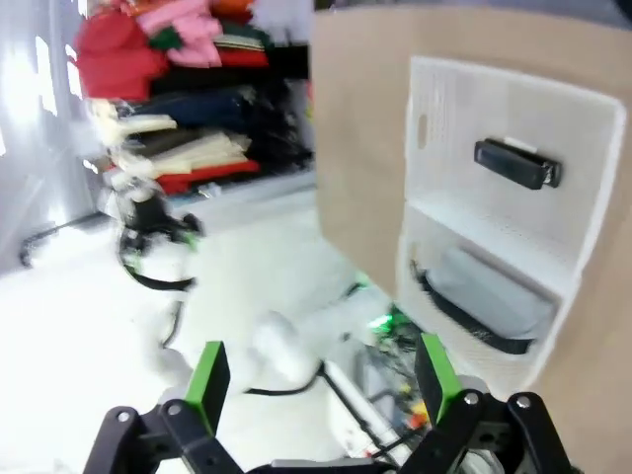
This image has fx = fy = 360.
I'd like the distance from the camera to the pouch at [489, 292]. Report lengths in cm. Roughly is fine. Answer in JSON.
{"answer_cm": 49}
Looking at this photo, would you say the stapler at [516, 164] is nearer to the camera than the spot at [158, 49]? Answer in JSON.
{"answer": true}
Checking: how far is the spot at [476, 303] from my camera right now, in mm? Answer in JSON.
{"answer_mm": 492}
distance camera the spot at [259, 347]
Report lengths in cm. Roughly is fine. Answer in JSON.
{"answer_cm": 94}
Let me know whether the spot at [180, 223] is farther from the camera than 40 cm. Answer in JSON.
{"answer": true}
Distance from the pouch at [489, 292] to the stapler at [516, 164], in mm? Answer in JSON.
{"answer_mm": 207}
